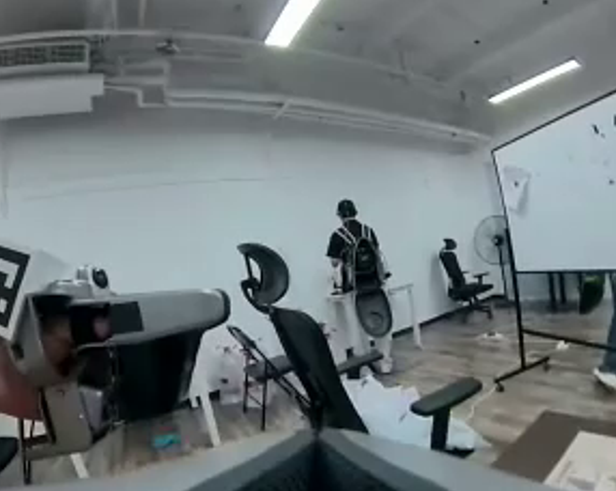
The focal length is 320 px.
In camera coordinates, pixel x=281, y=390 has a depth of 2.79 metres.
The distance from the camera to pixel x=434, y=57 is 4.05 metres.
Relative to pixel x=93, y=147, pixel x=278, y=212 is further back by 0.75 metres.
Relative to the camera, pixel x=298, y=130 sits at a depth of 3.71 metres.
